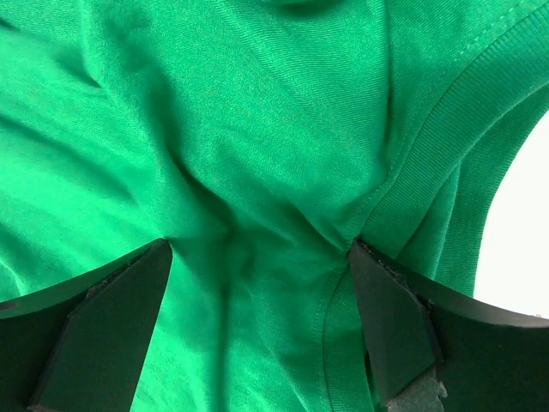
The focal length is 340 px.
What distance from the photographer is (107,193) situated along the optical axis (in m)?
0.16

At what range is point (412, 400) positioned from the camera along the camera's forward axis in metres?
0.09

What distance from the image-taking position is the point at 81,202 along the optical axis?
6.65 inches

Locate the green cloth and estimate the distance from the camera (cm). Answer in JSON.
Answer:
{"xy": [258, 112], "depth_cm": 13.3}

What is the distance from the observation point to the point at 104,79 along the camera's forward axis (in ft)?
0.47

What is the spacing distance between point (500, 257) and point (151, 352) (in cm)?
17.7

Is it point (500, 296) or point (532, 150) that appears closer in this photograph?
point (532, 150)

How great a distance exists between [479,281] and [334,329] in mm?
66

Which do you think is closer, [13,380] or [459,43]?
[13,380]

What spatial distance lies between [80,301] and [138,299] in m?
0.03

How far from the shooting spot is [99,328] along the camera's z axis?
0.09m

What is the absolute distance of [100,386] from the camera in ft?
0.30

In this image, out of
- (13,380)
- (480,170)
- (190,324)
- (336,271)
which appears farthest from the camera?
(190,324)

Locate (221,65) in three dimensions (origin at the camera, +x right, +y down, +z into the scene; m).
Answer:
(-0.021, -0.058, 0.133)

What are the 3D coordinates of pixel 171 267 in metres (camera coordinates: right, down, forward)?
(-0.050, 0.027, 0.163)

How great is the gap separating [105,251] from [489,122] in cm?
18.0

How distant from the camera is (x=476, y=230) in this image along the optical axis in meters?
0.14

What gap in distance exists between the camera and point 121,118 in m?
0.15
